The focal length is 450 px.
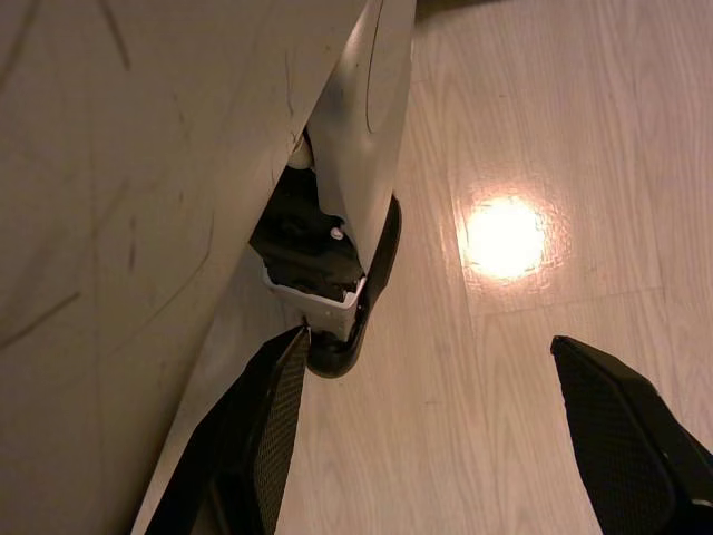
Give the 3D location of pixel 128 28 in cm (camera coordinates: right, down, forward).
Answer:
(-3.4, -3.5, 6.7)

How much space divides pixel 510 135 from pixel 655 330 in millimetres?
266

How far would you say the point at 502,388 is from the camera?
0.50 metres

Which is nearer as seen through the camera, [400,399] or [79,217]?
[79,217]

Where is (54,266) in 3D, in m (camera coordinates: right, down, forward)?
(-0.045, 0.001, 0.066)

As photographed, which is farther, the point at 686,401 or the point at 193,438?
the point at 686,401

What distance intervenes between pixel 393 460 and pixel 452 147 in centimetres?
35.9

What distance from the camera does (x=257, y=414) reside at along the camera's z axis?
0.249ft

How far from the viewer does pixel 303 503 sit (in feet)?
1.73

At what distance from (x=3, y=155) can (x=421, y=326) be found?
0.45m

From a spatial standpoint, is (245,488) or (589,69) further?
(589,69)

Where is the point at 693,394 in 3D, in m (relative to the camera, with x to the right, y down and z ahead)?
(0.372, 0.150, 0.493)

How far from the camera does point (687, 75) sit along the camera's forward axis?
0.45 m

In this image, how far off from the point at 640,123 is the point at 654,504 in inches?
19.36

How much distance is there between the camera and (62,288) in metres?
0.07

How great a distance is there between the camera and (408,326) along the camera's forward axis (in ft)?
1.61

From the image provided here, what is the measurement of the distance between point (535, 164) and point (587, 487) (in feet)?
1.39

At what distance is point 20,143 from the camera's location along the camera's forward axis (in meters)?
0.06

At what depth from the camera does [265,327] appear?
46.4 cm

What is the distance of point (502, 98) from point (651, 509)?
44.9cm

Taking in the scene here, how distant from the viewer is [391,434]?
515 millimetres
